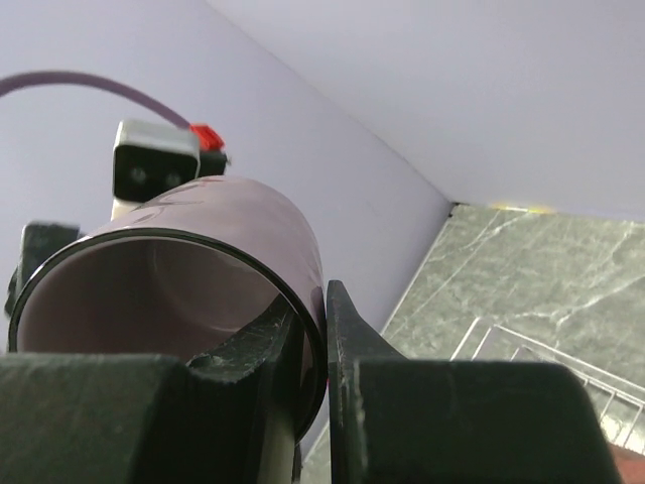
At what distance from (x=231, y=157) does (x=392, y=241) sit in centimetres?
36.6

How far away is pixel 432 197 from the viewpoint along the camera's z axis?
0.858m

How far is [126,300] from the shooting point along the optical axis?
0.137 m

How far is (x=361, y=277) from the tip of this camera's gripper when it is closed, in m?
0.679

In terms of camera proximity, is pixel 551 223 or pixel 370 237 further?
pixel 370 237

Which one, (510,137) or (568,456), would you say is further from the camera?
(510,137)

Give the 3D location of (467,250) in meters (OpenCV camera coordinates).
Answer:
(0.250, 0.019, 0.721)

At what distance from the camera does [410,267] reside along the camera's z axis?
86.0 cm

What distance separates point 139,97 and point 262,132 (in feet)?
0.673

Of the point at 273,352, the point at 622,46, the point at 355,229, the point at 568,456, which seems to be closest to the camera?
the point at 568,456

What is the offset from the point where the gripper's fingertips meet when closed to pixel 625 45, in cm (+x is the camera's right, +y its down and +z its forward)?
(23.8, -17.1, 15.9)

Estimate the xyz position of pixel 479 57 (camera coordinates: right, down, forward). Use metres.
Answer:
(0.158, -0.193, 0.416)

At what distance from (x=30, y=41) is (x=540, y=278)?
0.822 metres

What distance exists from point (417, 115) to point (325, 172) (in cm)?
21.9

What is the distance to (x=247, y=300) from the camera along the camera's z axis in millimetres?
163

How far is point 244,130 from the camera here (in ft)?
2.297

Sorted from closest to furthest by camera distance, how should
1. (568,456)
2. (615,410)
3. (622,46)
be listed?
(568,456) → (622,46) → (615,410)

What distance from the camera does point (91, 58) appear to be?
607mm

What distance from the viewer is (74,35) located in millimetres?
596

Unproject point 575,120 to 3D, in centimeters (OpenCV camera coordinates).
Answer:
(26.0, -12.6, 41.4)

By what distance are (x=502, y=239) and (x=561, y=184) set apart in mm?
151

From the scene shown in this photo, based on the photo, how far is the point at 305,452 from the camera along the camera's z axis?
807 mm

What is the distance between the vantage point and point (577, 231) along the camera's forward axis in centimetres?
55.6

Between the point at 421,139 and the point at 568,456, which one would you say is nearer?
the point at 568,456

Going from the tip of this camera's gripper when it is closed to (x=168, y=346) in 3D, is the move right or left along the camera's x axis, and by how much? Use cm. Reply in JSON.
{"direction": "left", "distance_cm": 5.4}

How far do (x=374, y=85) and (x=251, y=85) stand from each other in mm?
227

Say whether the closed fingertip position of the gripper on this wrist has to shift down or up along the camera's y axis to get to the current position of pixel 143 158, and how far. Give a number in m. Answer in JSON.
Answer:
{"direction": "up", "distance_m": 0.061}
